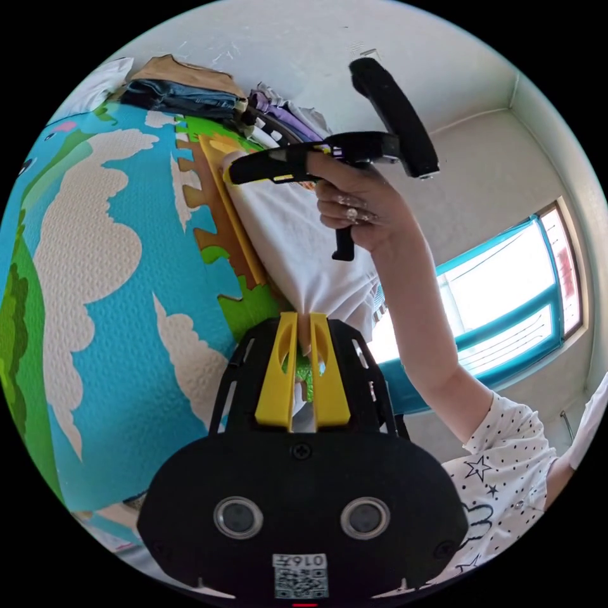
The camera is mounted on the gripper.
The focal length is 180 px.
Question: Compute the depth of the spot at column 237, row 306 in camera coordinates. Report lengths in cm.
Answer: 16.2

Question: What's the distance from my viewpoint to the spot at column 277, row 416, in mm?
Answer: 61

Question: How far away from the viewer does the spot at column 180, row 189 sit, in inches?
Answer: 6.1

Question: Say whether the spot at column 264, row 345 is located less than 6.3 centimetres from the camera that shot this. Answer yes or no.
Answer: No.

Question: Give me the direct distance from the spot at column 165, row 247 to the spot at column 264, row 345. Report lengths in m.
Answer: 0.130

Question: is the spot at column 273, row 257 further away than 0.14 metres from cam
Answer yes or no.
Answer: Yes.

